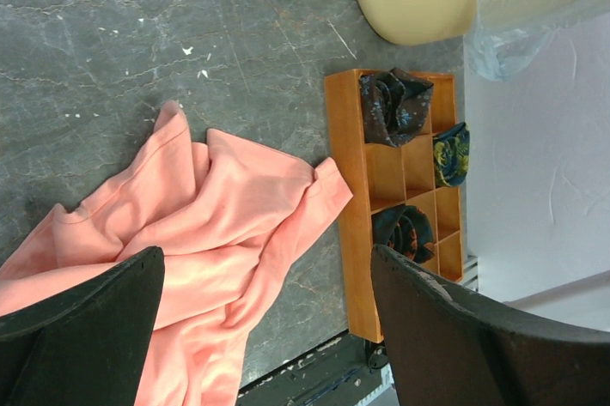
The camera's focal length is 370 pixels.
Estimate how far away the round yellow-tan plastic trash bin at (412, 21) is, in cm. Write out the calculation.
True size ≈ 12.7 cm
Edges: (369, 22), (471, 22)
Apparent size = 471 − 369 = 102 px
Distance from the camera = focal length × true size / apparent size = 370 × 12.7 / 102 = 46.1 cm
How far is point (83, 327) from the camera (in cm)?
8.4
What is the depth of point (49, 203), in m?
0.276
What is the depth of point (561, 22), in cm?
44.2
